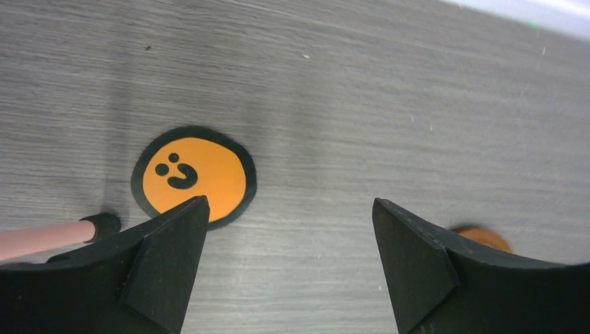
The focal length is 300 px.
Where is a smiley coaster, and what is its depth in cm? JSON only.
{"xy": [193, 163], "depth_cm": 22.9}
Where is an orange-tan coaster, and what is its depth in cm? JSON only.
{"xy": [480, 234], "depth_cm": 28.5}
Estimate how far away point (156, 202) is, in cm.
22.5
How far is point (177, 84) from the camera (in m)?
0.223
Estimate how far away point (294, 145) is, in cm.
24.7
